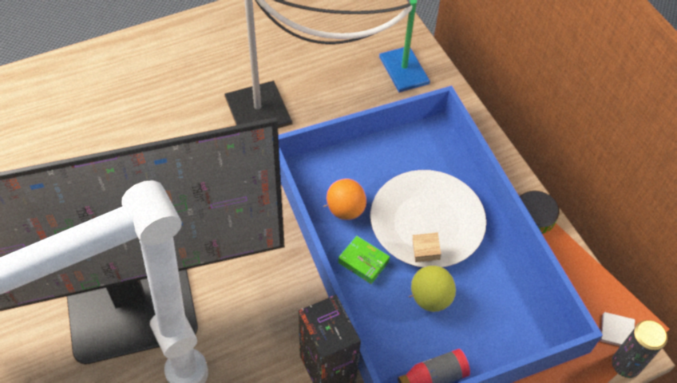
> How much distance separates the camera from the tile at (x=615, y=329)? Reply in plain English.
I'd estimate 1.5 m.
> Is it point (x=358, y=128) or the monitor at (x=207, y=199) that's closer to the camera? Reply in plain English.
It looks like the monitor at (x=207, y=199) is nearer.
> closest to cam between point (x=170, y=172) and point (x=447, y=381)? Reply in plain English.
Point (x=170, y=172), I think.
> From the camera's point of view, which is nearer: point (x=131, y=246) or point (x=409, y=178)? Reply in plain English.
It looks like point (x=131, y=246) is nearer.
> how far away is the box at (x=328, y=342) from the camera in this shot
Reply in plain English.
The box at (x=328, y=342) sits about 1.3 m away.
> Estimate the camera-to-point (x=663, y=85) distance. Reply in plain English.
Roughly 1.6 m.
